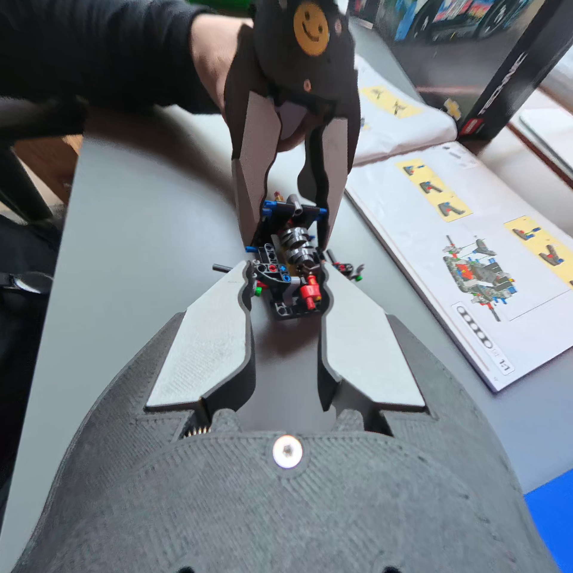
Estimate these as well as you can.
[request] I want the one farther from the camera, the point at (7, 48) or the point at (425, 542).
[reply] The point at (7, 48), by depth.
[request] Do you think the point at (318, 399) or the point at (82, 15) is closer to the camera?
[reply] Going with the point at (318, 399).
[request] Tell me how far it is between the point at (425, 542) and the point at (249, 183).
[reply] I get 7.0 inches.
